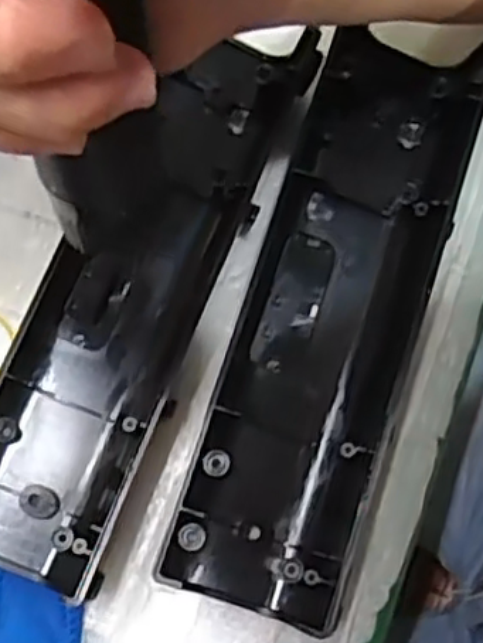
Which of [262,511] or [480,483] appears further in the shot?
[480,483]

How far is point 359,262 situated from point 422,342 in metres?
0.04

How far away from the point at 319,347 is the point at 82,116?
0.631 feet

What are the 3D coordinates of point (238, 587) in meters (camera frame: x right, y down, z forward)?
(-0.001, 0.109, 0.333)

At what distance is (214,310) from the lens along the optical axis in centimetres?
35.0

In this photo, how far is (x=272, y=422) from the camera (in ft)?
1.10

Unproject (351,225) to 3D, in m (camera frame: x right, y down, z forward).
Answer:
(0.047, -0.040, 0.359)

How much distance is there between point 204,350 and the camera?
0.34m

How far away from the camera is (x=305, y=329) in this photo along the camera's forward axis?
1.143 feet

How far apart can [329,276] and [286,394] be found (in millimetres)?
55

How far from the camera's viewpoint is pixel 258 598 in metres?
0.33

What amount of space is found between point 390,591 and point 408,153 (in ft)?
0.62

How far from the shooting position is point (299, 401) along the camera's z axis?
0.34 m

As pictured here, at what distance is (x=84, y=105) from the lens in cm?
17.2

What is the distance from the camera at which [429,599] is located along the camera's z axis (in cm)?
60.8

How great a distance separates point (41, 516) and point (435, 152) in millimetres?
229

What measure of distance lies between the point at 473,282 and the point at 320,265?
0.07 m

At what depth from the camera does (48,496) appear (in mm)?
327

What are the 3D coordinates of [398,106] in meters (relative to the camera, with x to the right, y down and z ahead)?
(0.068, -0.092, 0.368)
